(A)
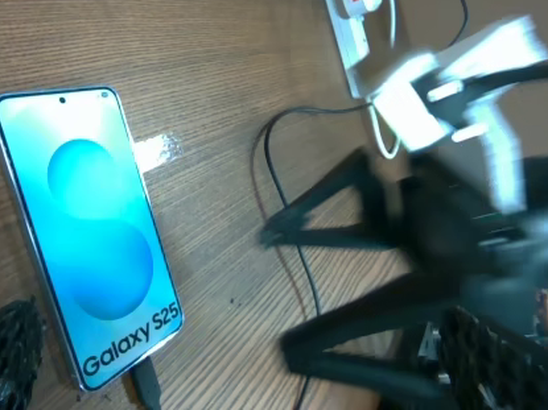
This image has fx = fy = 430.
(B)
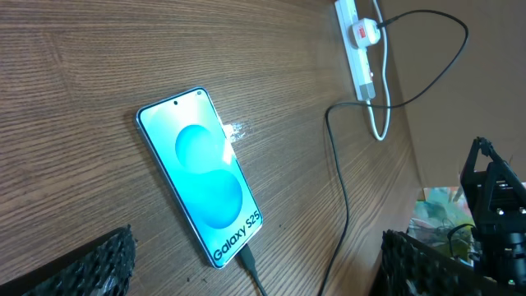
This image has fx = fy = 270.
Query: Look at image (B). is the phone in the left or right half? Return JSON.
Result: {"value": "left"}
